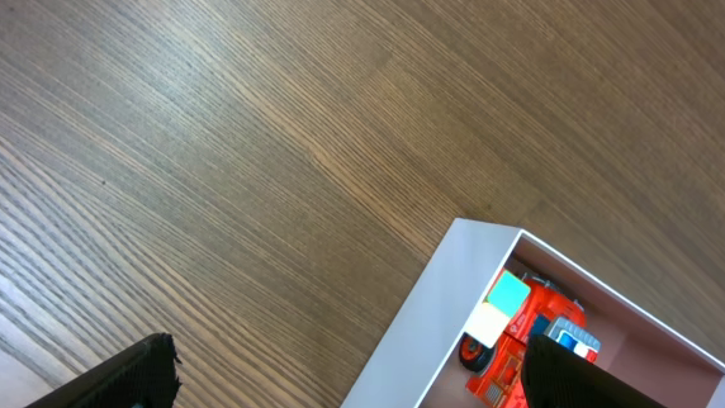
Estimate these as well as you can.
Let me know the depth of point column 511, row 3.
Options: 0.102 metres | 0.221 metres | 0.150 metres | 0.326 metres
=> 0.326 metres
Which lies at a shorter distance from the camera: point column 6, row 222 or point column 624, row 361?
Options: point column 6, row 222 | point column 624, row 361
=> point column 6, row 222
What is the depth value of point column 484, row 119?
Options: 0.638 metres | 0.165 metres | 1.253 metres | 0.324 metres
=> 0.324 metres
